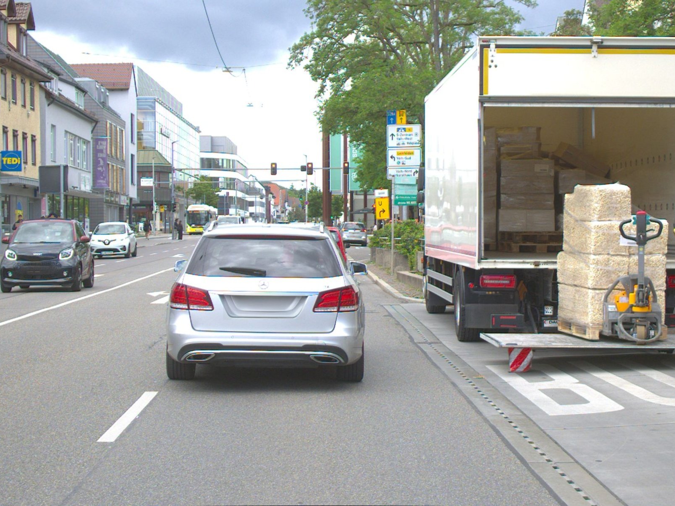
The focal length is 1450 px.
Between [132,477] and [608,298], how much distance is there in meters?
7.11

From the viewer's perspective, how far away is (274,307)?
12313 mm

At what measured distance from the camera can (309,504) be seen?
7841mm

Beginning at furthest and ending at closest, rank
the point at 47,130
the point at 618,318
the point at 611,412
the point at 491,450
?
the point at 47,130 → the point at 618,318 → the point at 611,412 → the point at 491,450

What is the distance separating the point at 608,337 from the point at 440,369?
183cm

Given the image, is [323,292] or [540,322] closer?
[323,292]

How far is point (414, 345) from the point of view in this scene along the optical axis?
18070mm

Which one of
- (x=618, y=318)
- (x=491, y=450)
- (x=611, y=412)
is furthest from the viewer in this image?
(x=618, y=318)

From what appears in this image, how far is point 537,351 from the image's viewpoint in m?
14.4

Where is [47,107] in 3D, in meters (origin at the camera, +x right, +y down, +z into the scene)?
(-14.54, -7.24, 72.23)

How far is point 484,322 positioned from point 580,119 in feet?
20.3

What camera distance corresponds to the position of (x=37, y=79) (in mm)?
69707

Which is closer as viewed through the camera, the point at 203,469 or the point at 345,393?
the point at 203,469

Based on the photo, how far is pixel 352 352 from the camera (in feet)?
40.2

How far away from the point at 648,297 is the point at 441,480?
20.0 ft

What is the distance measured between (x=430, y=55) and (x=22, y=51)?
20384 millimetres

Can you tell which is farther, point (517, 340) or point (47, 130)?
point (47, 130)

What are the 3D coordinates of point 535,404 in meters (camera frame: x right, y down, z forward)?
(1.66, 1.26, 12.15)

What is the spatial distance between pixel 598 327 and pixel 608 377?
0.88 metres

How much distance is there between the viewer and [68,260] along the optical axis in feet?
101

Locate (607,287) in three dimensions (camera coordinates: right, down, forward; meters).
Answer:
(2.68, 0.34, 14.40)

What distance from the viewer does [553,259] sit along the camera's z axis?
17.2 metres

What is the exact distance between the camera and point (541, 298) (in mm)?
17039
